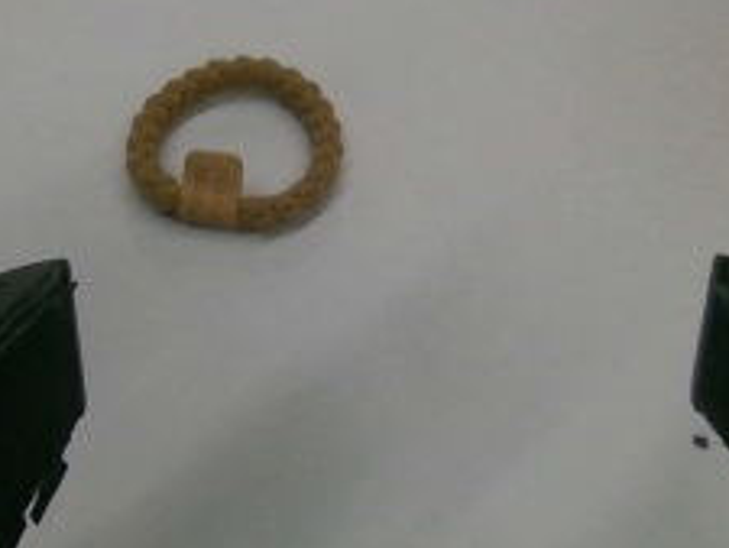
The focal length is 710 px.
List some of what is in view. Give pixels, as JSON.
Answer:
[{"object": "hair tie", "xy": [234, 144]}]

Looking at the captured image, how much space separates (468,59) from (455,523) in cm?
13.5

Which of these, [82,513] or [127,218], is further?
[127,218]

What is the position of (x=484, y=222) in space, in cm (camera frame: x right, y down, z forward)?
(3.1, -1.4, 18.5)

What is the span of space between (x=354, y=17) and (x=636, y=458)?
0.15 m

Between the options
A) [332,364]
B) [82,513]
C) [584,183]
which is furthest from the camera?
[584,183]

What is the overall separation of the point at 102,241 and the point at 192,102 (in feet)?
0.16

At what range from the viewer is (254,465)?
0.15 metres

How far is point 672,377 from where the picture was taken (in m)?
0.17

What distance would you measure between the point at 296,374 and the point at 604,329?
0.244 ft

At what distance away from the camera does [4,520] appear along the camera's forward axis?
0.240ft

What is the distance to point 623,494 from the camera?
15.3cm

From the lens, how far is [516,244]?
18.2cm

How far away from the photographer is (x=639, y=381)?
167mm

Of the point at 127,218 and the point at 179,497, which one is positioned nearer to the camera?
the point at 179,497

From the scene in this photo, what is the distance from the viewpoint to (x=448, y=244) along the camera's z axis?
0.18m

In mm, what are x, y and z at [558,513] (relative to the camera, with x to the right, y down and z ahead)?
(40, 49, 150)

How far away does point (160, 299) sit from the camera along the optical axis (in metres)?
0.16
